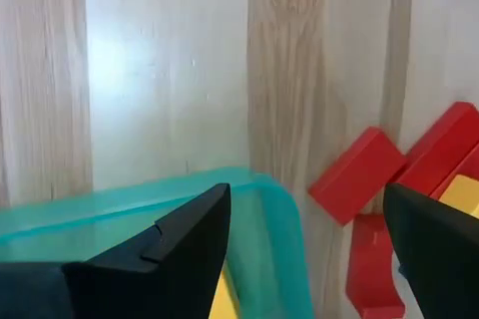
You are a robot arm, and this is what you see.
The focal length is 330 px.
What's the distance between the gripper's fingertips and the green tray at pixel <251, 188>? Reply in plain English. Answer: Distance from the fingertips to the green tray at pixel <251, 188>: 3.8 inches.
